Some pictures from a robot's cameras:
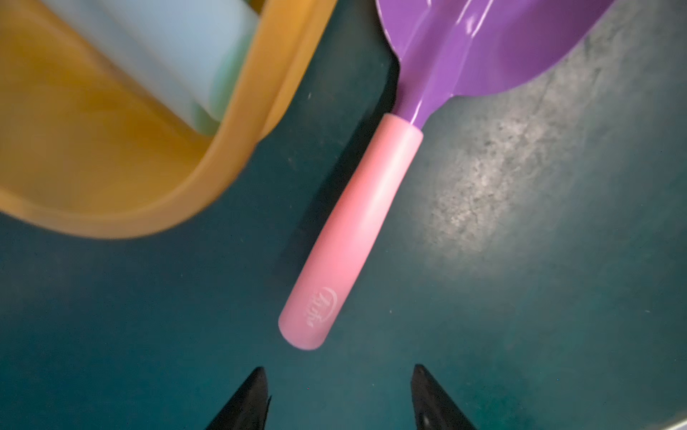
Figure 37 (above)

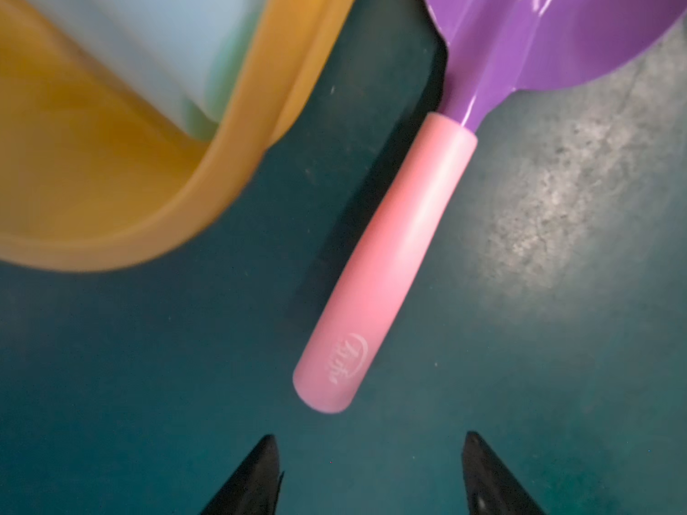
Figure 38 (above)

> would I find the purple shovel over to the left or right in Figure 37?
right
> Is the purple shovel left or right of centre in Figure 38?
right
